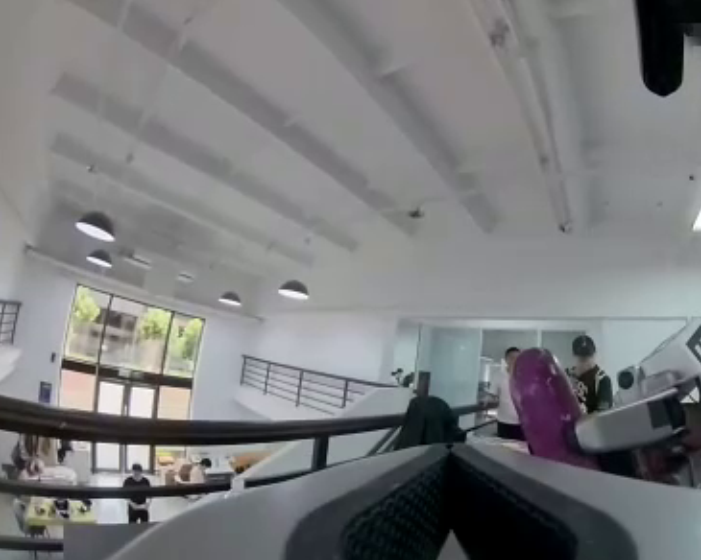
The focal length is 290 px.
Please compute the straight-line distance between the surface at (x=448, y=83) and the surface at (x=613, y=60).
1.13 metres
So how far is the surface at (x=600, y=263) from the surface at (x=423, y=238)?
2.44 metres
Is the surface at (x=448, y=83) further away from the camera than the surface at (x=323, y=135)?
nope
